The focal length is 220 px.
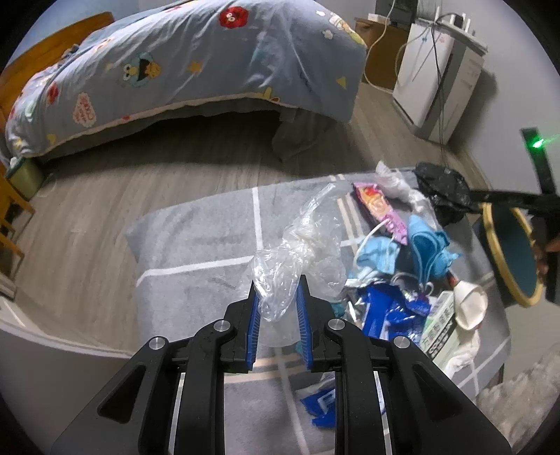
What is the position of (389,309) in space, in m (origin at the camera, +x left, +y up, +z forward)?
(-0.092, -0.066, 0.157)

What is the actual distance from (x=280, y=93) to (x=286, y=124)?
13.9 cm

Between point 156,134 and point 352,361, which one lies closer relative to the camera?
point 352,361

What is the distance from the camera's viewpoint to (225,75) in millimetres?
452

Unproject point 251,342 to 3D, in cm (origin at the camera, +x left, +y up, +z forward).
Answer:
(1.1, -4.1, 7.2)

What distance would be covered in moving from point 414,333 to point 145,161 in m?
0.891

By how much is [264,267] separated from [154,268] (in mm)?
182

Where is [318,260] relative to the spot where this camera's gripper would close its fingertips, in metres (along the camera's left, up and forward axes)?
(-0.023, 0.017, -0.004)

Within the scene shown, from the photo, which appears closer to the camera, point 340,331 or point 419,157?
point 340,331

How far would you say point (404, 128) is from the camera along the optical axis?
849 mm

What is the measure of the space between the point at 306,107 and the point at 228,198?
1.263ft

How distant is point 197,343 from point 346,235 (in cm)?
23.6

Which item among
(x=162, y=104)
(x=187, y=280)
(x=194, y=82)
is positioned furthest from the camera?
(x=162, y=104)

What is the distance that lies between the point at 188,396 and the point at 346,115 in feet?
2.161

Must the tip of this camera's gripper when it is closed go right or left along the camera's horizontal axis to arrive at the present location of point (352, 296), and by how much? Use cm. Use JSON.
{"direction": "right", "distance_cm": 6.6}

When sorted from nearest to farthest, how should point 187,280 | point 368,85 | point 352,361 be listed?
point 352,361
point 187,280
point 368,85

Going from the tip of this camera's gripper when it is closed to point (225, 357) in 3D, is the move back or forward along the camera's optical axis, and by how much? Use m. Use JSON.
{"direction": "back", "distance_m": 0.067}

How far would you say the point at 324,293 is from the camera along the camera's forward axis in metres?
0.123

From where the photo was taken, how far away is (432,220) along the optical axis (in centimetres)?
26.8

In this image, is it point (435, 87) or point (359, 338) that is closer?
point (359, 338)

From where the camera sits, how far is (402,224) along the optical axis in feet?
0.839

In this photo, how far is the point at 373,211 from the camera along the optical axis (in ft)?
0.872

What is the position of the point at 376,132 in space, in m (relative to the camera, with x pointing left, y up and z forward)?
(-0.414, 0.425, 0.795)

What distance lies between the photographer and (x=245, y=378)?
0.588ft

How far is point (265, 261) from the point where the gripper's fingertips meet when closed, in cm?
1.9

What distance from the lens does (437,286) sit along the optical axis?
0.222 metres

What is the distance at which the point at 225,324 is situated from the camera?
0.076m
